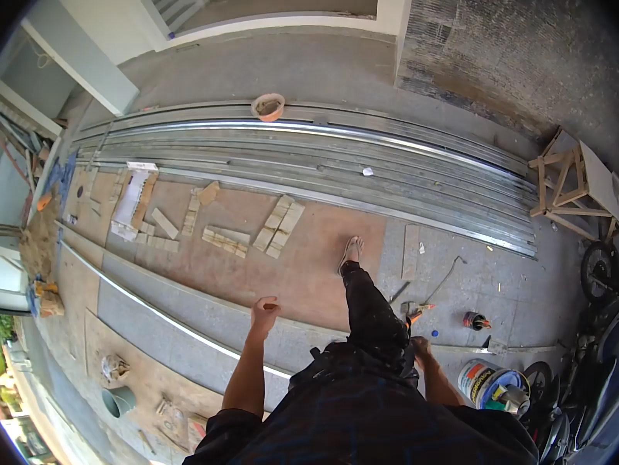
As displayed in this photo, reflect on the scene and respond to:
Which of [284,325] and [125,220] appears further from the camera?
[125,220]

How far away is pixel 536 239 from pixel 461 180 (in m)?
0.775

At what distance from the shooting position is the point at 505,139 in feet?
4.277

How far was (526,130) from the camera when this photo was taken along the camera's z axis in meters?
1.181

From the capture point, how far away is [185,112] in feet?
5.900

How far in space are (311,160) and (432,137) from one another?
2.738 ft

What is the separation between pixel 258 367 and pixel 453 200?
1443mm

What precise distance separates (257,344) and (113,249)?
1.932 meters

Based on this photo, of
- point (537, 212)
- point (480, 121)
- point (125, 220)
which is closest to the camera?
point (537, 212)

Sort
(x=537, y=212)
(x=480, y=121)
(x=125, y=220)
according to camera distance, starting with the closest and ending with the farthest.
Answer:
(x=537, y=212), (x=480, y=121), (x=125, y=220)

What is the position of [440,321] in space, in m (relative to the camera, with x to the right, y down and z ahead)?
(0.798, 0.539, 1.219)

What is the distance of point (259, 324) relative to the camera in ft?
1.801

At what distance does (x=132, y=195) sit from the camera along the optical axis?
1.633 metres

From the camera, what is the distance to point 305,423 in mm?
228

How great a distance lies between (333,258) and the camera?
1341 mm

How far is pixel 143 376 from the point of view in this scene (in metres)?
1.315

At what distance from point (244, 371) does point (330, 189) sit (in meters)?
1.200

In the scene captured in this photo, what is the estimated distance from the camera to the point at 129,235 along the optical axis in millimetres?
1561

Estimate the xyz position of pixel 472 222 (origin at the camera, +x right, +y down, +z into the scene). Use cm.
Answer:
(103.9, -7.0, 126.1)

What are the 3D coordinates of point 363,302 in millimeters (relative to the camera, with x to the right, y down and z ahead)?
(167, 218, 709)

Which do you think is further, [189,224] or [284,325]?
[189,224]

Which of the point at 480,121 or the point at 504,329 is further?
the point at 480,121

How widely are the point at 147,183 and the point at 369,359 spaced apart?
2.033 m
